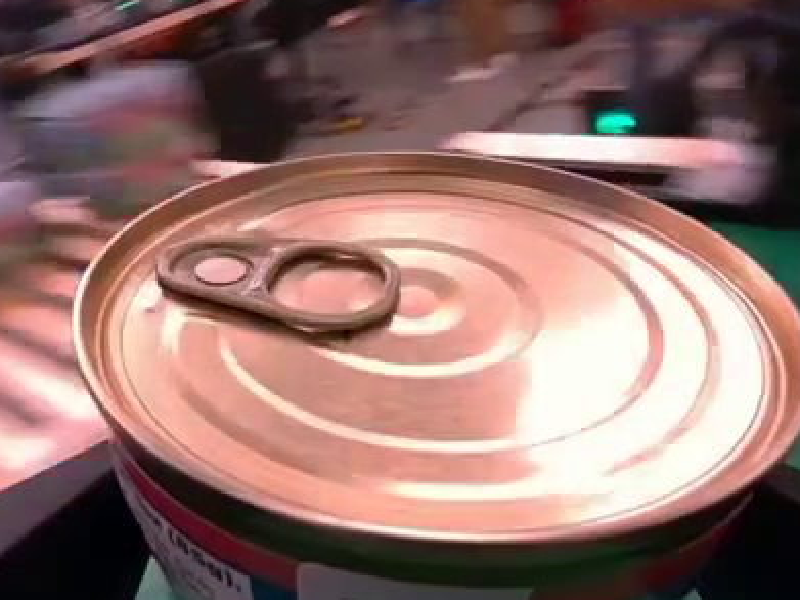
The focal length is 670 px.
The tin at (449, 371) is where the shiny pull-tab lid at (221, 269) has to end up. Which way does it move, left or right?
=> right
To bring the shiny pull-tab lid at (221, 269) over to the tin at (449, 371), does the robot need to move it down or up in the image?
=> down
